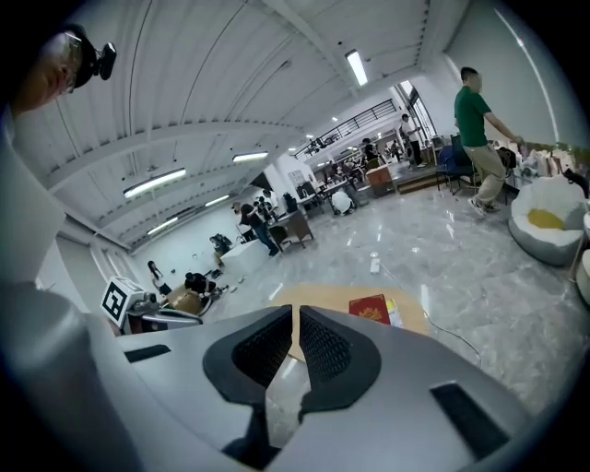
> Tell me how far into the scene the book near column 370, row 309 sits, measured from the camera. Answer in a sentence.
The book near column 370, row 309 appears at a camera distance of 526 mm.
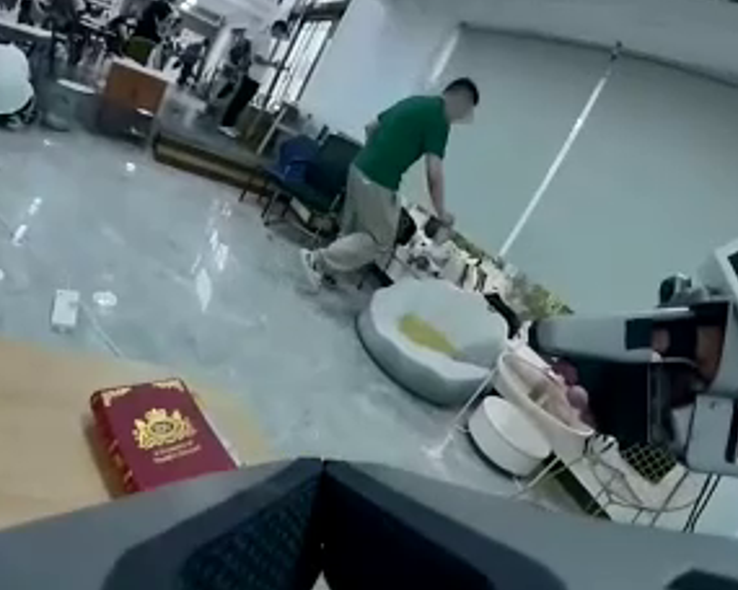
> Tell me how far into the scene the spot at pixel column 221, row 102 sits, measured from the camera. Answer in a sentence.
The spot at pixel column 221, row 102 appears at a camera distance of 4443 mm.
